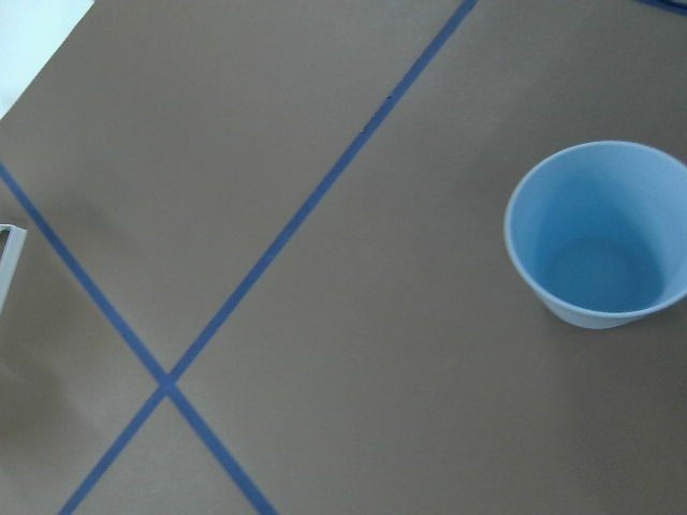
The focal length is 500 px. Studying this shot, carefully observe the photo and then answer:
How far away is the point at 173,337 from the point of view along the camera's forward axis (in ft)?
1.224

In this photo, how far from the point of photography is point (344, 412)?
1.006ft

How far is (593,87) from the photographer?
308 millimetres

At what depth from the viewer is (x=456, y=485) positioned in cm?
27.1

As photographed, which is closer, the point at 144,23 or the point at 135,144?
the point at 135,144

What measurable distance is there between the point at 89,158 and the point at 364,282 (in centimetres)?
31.5

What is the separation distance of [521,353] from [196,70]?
0.368m

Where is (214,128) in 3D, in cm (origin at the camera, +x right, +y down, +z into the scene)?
(-11.0, -11.2, 42.3)

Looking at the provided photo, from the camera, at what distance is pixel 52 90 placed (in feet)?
1.748

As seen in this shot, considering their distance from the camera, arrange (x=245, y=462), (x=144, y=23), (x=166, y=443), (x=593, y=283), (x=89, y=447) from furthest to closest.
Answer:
(x=144, y=23), (x=89, y=447), (x=166, y=443), (x=245, y=462), (x=593, y=283)

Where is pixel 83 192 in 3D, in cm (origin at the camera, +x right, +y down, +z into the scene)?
(-24.2, -6.3, 46.3)

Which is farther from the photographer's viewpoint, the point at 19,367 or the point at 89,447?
the point at 19,367

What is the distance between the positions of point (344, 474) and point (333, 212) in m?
0.170

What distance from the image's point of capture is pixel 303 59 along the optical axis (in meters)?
0.408

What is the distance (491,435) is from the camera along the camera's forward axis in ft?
0.890

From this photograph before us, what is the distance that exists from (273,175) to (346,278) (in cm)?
10.8

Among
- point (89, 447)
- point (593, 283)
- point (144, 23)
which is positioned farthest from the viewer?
point (144, 23)

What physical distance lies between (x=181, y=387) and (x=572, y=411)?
25.4 cm

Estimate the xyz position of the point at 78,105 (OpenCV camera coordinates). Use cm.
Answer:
(-26.9, -15.7, 50.6)

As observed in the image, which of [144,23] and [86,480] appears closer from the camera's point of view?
[86,480]

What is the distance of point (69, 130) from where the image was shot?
49.9 cm

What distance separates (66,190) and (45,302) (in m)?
0.109

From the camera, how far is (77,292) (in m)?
0.426
